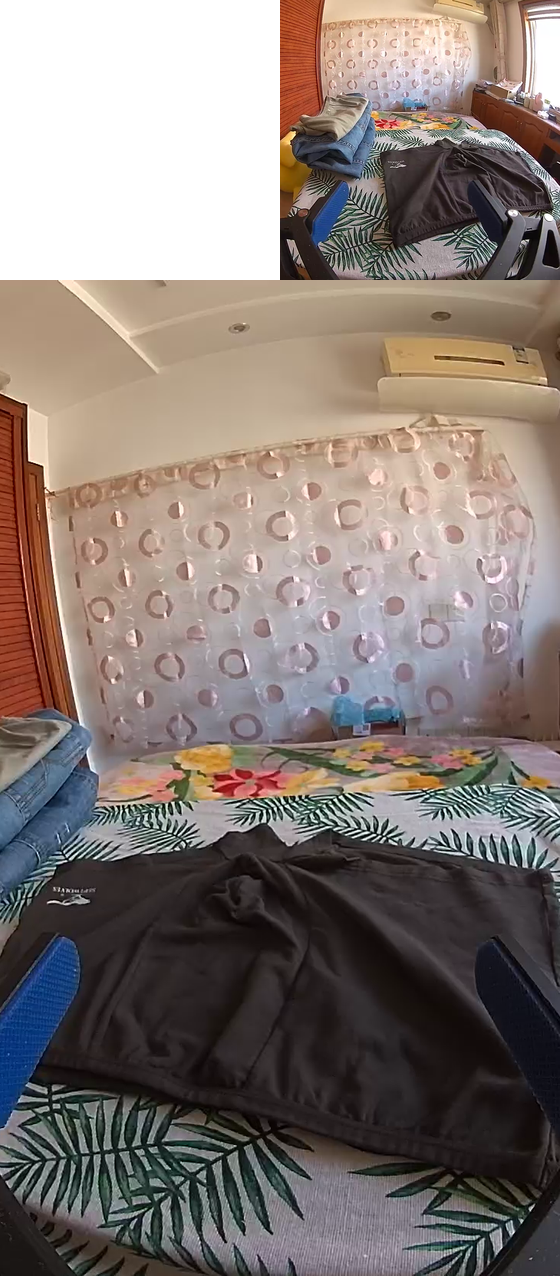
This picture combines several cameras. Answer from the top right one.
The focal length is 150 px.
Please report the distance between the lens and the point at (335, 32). 142.4 cm
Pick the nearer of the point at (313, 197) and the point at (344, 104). The point at (313, 197)
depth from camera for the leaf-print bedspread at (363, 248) 15.6 cm
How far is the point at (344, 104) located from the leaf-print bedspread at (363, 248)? 37.7 cm
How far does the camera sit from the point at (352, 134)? 30.3 cm
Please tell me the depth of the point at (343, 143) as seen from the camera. 27.2 cm
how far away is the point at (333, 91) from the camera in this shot 180.5 cm
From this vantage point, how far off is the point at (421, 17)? 155.8 cm
